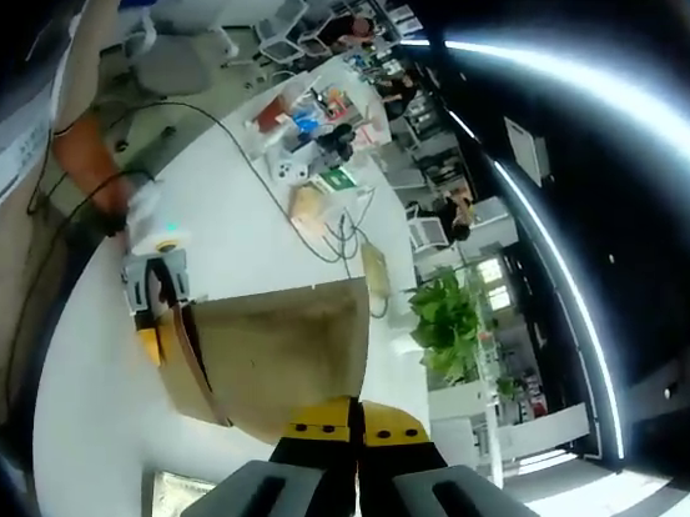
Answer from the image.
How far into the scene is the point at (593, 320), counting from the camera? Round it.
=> 238cm.
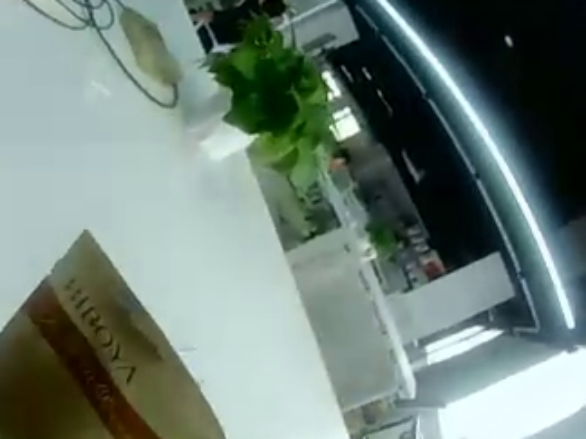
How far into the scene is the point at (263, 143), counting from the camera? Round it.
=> 77cm.
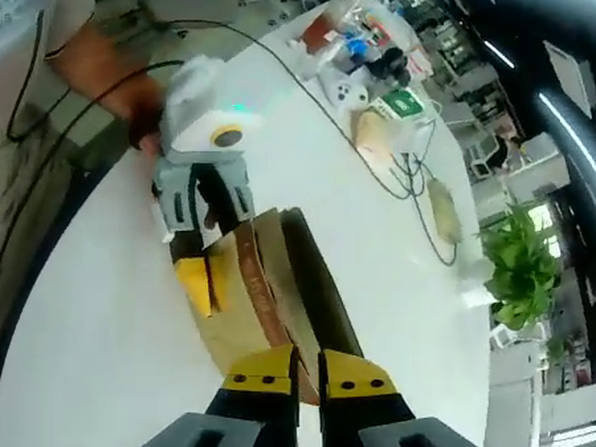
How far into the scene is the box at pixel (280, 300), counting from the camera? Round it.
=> 15cm.
